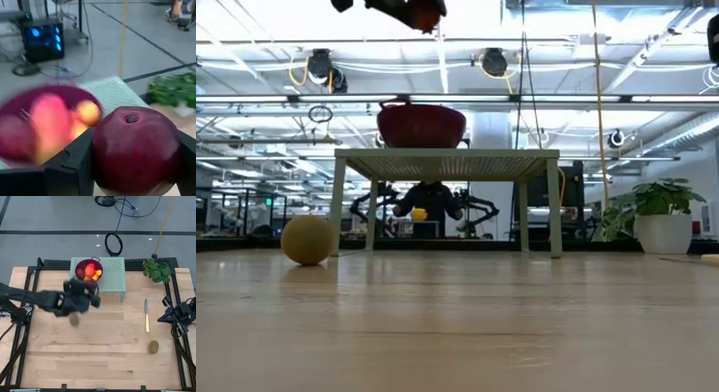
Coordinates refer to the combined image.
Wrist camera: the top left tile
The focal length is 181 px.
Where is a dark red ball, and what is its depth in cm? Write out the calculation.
Location: (135, 151)
Edges: (92, 149), (179, 149)
Apparent span = 179 - 92 = 87 px
Real span ~ 3.8 cm
Depth = focal length * real span / apparent span = 181 * 3.8 / 87 = 7.9 cm
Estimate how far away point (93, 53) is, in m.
2.675
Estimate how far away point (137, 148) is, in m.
0.073
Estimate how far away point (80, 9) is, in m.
2.895
